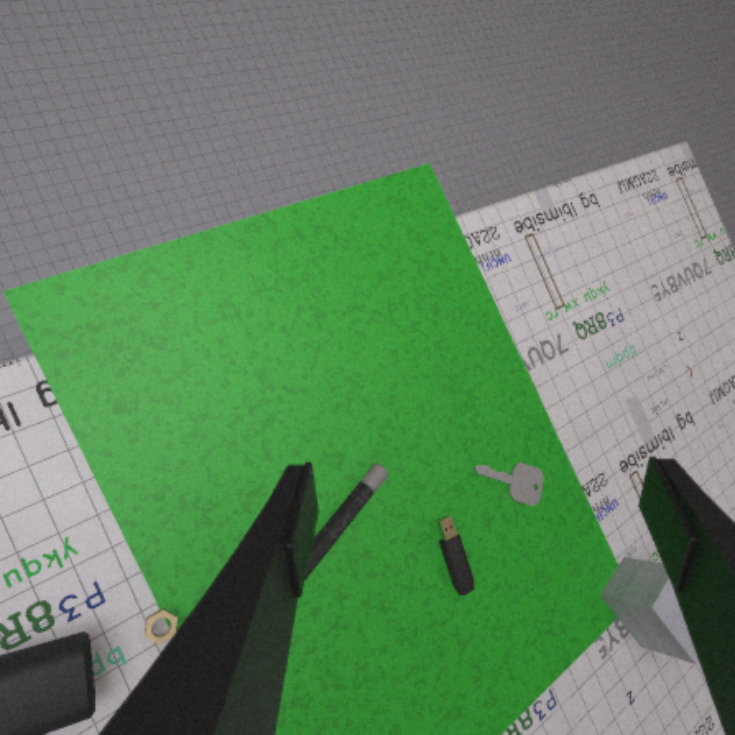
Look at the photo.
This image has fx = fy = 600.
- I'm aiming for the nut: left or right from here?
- left
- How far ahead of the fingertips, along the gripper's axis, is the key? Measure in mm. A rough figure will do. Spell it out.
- one hundred ninety-nine millimetres
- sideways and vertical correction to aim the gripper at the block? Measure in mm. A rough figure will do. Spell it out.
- right one hundred twenty-eight millimetres, then down two hundred forty millimetres
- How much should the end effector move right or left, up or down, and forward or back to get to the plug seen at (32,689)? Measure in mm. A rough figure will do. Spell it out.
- left one hundred sixty-six millimetres, then down one hundred fifty-two millimetres, then forward forty-seven millimetres
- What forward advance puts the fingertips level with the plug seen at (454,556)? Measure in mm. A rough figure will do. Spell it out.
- one hundred forty-nine millimetres
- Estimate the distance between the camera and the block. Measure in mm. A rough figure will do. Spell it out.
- three hundred sixty-seven millimetres
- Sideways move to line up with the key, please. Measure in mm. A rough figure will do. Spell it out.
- right fifty millimetres
